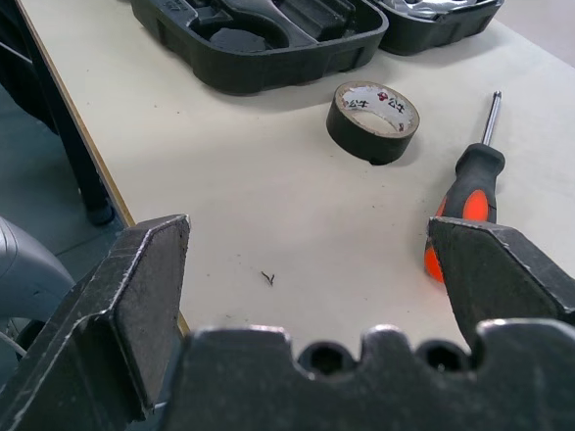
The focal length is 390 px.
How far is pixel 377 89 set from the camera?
23.2cm

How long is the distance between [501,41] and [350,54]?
0.19 metres

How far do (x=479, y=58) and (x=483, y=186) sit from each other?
19.1 centimetres

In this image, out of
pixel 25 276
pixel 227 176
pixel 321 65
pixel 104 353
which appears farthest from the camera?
pixel 25 276

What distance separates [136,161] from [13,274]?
0.972 feet

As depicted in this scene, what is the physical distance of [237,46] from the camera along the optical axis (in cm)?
23.9

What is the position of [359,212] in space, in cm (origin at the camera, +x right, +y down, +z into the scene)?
(3.6, -0.2, 19.5)

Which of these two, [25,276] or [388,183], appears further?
[25,276]

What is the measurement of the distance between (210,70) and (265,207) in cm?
9.4

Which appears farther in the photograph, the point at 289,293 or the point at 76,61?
the point at 76,61

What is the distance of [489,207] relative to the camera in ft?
0.61

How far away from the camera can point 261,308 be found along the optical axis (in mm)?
150

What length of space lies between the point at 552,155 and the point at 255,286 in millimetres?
219

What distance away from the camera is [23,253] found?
0.39m

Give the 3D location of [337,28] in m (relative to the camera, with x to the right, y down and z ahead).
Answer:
(0.035, -0.132, 0.275)

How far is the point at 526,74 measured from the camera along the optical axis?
31.9cm

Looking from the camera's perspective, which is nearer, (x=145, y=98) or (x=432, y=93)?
(x=145, y=98)

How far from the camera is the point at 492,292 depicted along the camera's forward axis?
7.6 centimetres

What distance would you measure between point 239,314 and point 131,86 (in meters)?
0.16

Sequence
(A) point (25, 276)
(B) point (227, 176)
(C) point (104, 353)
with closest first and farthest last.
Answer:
1. (C) point (104, 353)
2. (B) point (227, 176)
3. (A) point (25, 276)

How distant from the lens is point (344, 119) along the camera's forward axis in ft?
0.70

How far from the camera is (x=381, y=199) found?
203mm

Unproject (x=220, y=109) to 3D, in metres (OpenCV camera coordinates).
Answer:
(-0.039, -0.063, 0.229)
